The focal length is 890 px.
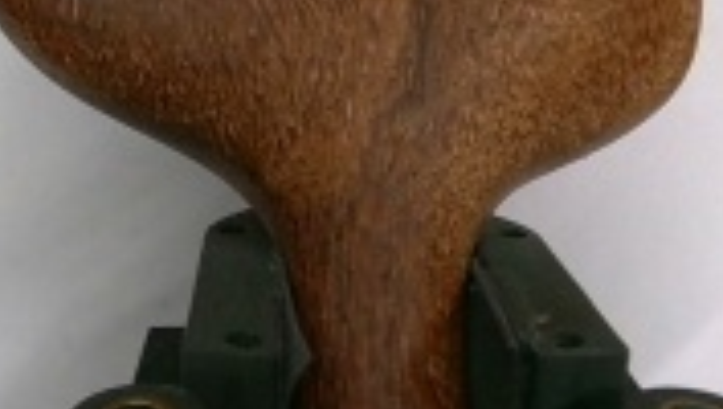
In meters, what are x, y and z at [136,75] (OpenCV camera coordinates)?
(-0.020, -0.011, 0.079)

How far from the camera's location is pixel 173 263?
0.15 meters

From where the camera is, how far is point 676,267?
0.16 metres

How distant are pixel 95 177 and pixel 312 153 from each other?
0.09 m

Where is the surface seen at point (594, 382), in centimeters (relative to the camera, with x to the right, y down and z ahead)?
(1.9, 1.5, 7.4)

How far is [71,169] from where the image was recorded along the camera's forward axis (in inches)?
6.05

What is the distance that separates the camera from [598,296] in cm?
15.9

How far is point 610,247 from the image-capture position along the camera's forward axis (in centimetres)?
16.3

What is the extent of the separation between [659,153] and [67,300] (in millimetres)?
112

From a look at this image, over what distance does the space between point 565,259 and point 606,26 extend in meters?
0.08

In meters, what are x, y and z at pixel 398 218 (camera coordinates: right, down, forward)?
(0.003, 0.001, 0.081)

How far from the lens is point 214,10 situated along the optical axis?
0.08 m

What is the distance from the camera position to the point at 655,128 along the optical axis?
175 millimetres

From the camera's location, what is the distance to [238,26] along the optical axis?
79 millimetres

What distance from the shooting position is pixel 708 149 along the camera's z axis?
174 mm
